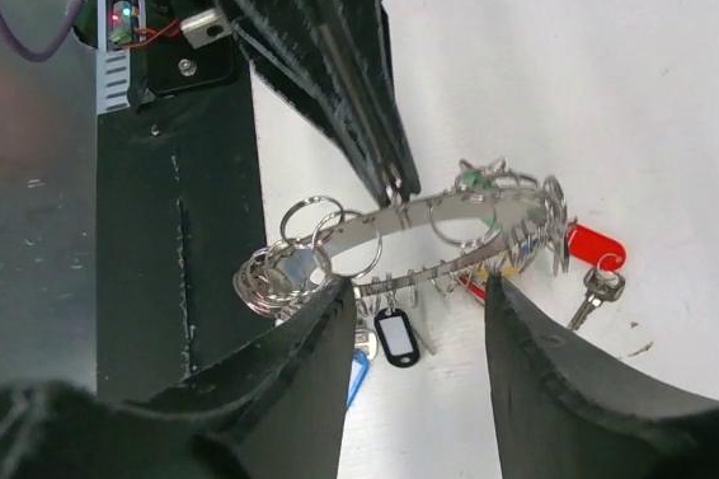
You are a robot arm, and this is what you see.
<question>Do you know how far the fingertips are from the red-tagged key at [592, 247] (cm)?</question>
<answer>Approx. 24.2 centimeters.</answer>
